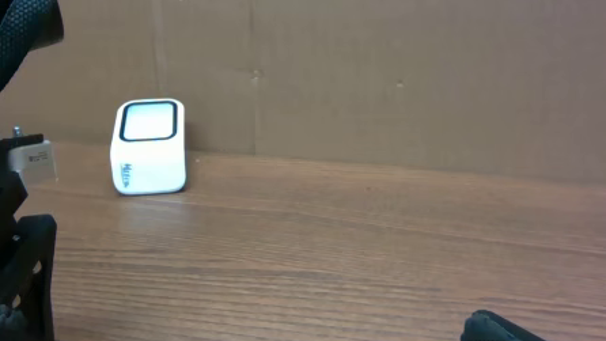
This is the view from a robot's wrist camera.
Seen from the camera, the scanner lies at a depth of 0.534 meters.
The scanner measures 0.091 meters across.
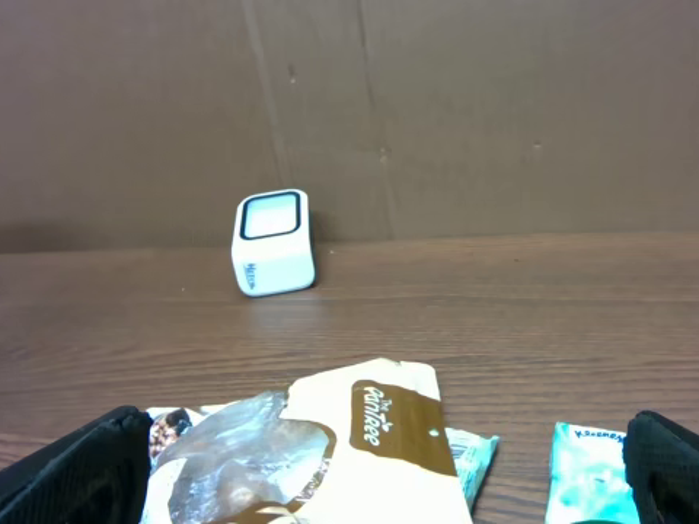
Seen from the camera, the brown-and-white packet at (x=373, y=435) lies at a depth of 0.275 meters.
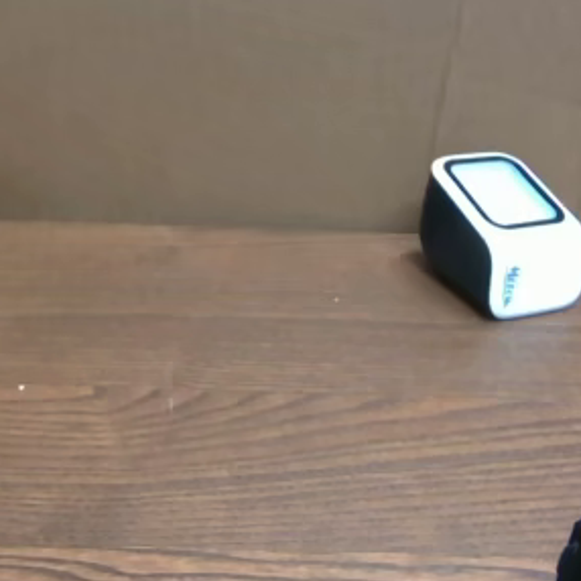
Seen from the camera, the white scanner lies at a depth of 0.468 meters.
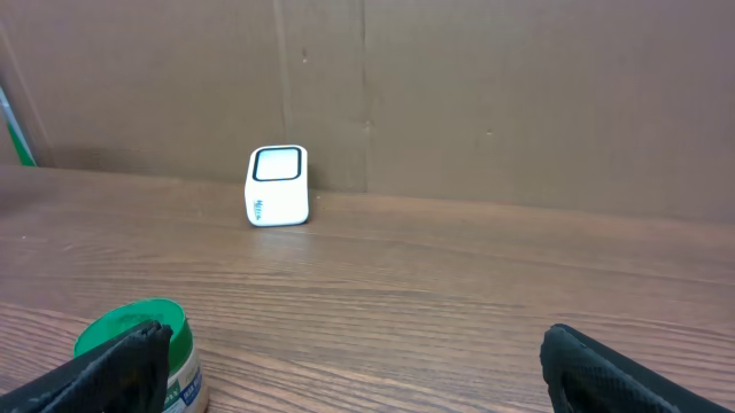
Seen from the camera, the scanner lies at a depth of 0.533 meters.
